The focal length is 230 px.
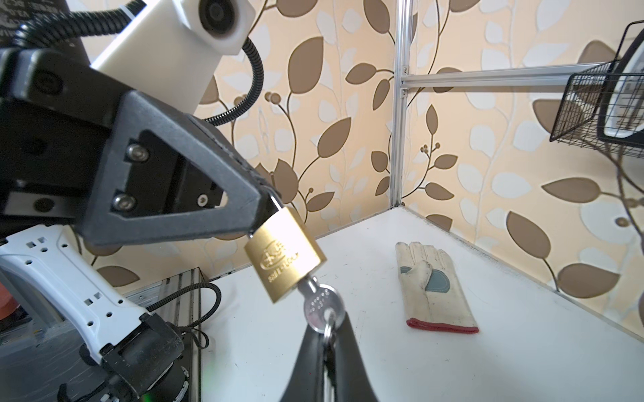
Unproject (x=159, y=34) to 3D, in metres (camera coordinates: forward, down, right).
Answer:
(0.113, -0.076, -0.086)

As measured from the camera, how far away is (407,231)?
2.407 ft

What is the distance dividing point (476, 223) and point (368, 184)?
1.198 feet

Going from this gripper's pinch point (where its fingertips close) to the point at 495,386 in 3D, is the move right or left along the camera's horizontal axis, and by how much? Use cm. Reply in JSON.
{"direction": "right", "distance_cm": 26.4}

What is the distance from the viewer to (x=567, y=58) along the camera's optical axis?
419 mm

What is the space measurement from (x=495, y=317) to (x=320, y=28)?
2.493 ft

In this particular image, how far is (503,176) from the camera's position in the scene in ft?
1.86

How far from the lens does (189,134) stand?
9.5 centimetres

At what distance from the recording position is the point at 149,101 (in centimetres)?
9.8

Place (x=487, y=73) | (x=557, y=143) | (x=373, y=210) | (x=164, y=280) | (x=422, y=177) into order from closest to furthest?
(x=557, y=143) → (x=487, y=73) → (x=164, y=280) → (x=422, y=177) → (x=373, y=210)

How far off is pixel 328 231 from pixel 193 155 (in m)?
0.77

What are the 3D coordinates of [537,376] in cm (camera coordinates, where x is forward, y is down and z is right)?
(36.6, 27.6, 33.6)

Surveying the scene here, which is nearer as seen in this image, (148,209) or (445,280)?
(148,209)

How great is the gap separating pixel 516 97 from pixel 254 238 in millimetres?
647

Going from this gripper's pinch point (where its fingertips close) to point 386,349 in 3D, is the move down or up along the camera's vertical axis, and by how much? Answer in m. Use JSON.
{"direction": "down", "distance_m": 0.218}

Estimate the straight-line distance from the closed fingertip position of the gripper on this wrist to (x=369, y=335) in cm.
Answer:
41.7

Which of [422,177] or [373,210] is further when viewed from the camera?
[373,210]

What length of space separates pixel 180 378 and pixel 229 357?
79 mm

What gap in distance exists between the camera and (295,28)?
22.70 inches

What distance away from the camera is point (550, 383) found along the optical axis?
35.7 centimetres

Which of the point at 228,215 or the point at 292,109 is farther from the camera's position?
the point at 292,109

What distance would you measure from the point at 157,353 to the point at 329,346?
37.5 centimetres

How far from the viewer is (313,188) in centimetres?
75.5

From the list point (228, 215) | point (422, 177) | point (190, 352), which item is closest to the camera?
point (228, 215)

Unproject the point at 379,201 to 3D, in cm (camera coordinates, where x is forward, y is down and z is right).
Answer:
(92.0, 2.2, 20.0)

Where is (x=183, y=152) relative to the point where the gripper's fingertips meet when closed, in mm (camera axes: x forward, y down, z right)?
(0, -67, -61)

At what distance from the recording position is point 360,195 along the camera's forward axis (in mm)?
861
